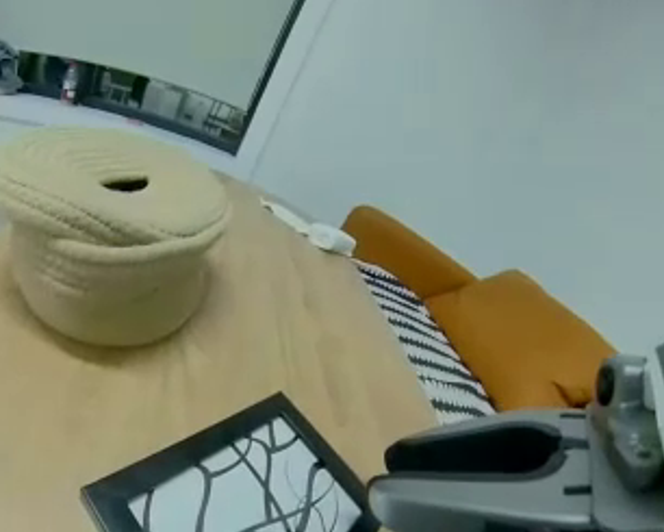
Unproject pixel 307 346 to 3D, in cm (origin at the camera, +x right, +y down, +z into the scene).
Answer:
(-2.2, 7.7, 32.0)

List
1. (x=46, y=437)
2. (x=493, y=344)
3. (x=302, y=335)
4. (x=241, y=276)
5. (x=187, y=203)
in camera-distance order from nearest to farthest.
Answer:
(x=46, y=437), (x=187, y=203), (x=302, y=335), (x=241, y=276), (x=493, y=344)

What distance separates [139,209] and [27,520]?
0.569 ft

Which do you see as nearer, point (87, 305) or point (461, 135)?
point (87, 305)

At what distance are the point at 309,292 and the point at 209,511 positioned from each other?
338mm

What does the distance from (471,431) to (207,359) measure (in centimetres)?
17.6

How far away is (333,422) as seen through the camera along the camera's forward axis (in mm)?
244

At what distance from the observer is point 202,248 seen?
0.638 feet

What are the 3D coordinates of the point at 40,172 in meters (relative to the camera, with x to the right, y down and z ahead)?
(-0.143, -0.063, 0.132)

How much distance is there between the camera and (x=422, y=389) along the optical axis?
40.1 cm

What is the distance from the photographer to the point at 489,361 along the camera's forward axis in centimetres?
82.9

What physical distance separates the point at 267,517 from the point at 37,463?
0.396ft

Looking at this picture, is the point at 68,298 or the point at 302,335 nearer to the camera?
the point at 68,298

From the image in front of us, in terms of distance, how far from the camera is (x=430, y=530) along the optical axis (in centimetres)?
11.5

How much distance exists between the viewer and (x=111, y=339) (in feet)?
0.537

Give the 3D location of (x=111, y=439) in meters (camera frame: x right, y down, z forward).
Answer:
(-0.106, 0.084, 0.121)

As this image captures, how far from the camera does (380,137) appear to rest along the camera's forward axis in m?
1.557

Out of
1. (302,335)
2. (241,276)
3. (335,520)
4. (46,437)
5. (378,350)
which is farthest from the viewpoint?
(378,350)

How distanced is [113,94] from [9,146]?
6.295 ft

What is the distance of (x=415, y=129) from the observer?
156.1 cm

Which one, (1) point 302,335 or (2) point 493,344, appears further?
(2) point 493,344

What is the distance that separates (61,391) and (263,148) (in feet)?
4.957

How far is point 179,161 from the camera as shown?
0.289m
